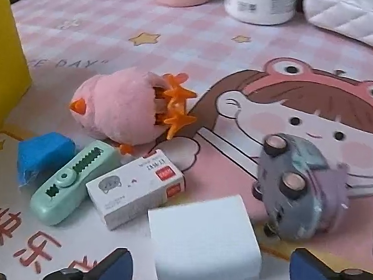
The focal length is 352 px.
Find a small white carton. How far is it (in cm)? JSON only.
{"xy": [137, 188], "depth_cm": 20.8}
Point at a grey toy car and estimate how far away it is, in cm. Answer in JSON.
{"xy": [294, 188], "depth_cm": 17.1}
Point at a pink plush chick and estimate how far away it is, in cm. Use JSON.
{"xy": [123, 108], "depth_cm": 22.7}
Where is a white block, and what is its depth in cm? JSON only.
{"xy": [205, 244], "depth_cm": 16.5}
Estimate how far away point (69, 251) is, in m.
0.19
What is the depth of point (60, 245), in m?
0.20
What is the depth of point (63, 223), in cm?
20.9
